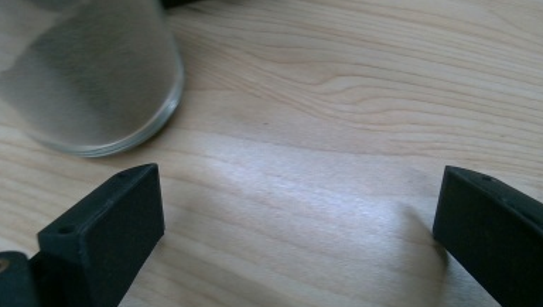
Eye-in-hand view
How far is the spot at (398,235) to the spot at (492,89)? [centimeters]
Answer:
4.5 cm
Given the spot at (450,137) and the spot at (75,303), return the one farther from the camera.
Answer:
The spot at (450,137)
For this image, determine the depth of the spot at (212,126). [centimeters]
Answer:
6.8 cm
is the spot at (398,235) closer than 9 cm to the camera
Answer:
Yes
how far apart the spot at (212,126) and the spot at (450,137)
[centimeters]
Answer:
5.2 cm
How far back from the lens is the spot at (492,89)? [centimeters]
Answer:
7.2 cm
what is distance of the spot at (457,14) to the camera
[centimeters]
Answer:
8.5 cm
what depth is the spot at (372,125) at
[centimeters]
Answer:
6.8 cm
